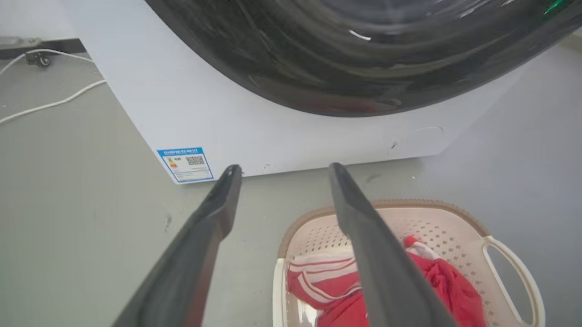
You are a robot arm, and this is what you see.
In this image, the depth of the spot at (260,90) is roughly 10 inches.
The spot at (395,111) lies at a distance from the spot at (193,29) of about 11 inches.
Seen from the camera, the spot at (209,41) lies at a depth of 8 inches.
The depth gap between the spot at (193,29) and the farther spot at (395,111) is 5 inches.
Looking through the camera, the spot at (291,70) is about 10 inches away.
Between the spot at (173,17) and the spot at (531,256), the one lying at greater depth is the spot at (531,256).
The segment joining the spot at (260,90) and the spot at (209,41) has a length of 3 inches.
